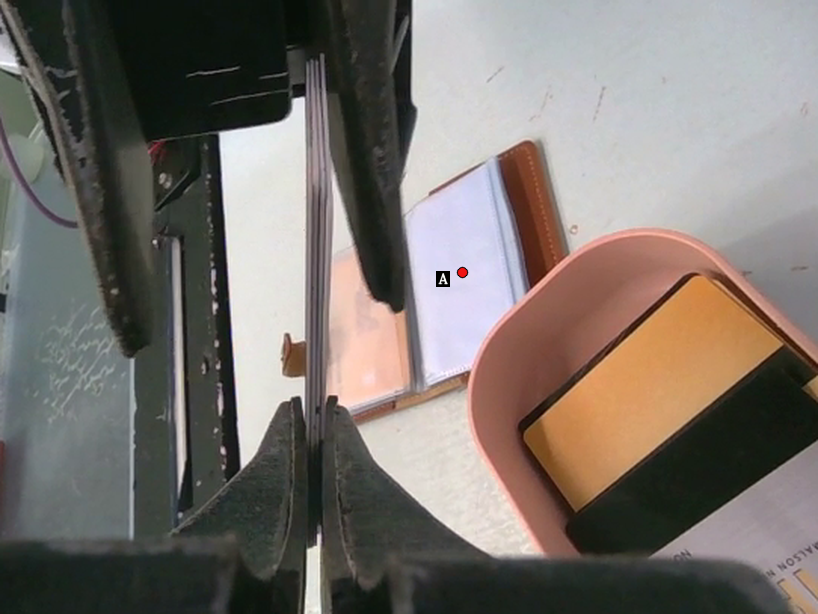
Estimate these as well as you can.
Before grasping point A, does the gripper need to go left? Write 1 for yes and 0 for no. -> 0
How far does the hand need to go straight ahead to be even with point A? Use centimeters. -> 13.7 centimeters more.
